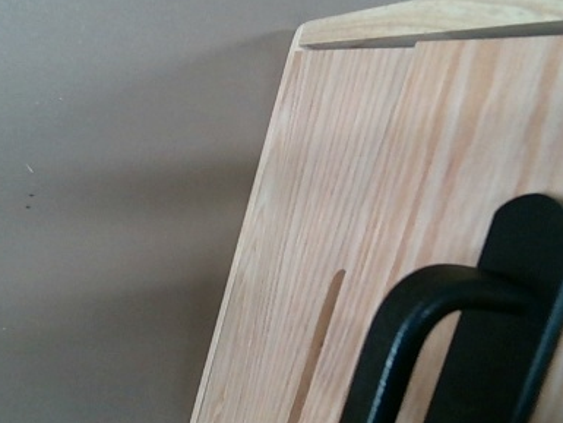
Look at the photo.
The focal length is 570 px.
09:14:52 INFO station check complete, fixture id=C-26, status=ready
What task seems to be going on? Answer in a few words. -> Possibly reaching for a handle
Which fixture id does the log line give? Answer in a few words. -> Fixture C-26
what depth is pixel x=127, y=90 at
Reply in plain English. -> Pixel x=127, y=90 lies at roughly 33.5 cm from the camera.
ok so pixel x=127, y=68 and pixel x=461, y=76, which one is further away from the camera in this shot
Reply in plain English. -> Comparing how far pixel x=127, y=68 and pixel x=461, y=76 are from the camera, the farther is pixel x=127, y=68.
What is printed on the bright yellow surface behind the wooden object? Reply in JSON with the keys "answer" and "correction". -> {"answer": null, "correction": "The surface behind the wooden object is plain grey, not bright yellow, and no printing is visible on it."}
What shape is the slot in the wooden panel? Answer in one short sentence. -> It is a long, narrow slot with a rounded end.
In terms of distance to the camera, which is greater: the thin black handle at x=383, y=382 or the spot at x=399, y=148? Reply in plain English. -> Comparing how far the thin black handle at x=383, y=382 and the spot at x=399, y=148 are from the camera, the farther is the spot at x=399, y=148.
